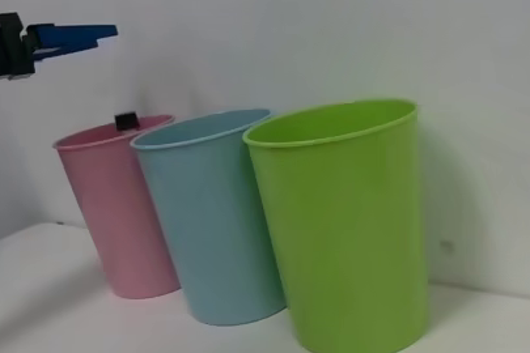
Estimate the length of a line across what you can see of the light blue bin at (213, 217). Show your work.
True size ≈ 26.0 cm
Opposite edges: (201, 118), (216, 324)
Size in the image = √((216 − 201)² + (324 − 118)²) = 207 px
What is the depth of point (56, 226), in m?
1.099
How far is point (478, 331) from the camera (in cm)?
51.7
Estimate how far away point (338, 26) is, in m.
0.545
